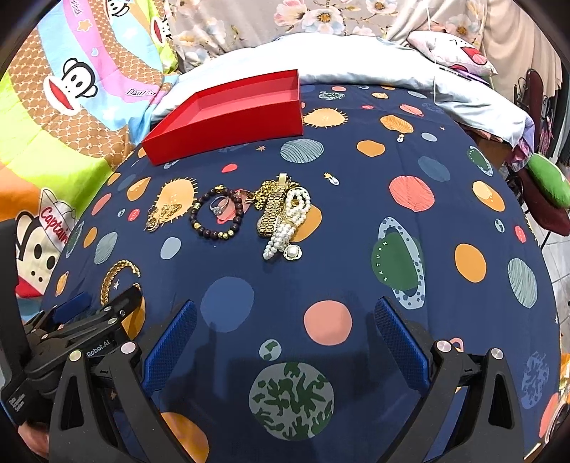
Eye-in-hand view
**From this vantage point, how far off is the spot at (x=257, y=177)?**
22.6 centimetres

**Distance of the red box at (x=228, y=118) from camera < 46 centimetres? (yes/no)**
yes

**What distance is there between the red box at (x=228, y=118) and the spot at (x=333, y=55)?**
61.0 centimetres

**Is the spot at (x=222, y=281) at a shallower depth than the spot at (x=429, y=365)? (yes/no)**
no

**Let me know the depth of the spot at (x=257, y=291).**
15.2 centimetres

**The spot at (x=333, y=55) and the spot at (x=388, y=74): which of them is farther from the lens?**
the spot at (x=333, y=55)

